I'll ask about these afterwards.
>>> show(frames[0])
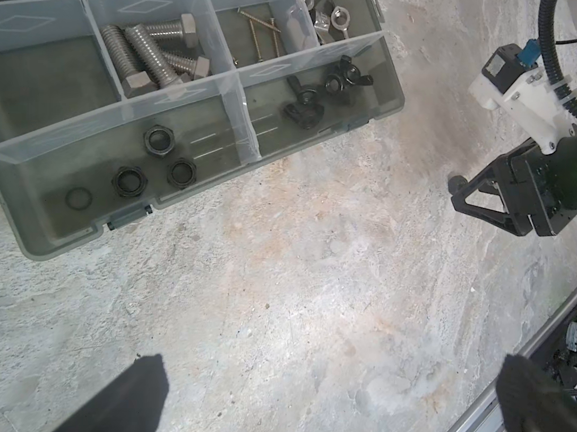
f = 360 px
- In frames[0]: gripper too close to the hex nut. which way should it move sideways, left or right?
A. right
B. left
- A. right
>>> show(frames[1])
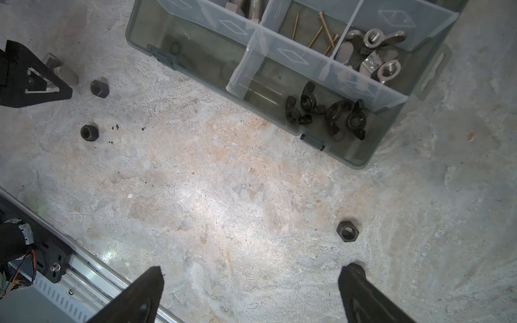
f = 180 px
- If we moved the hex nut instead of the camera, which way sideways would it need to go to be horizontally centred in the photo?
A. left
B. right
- A. left
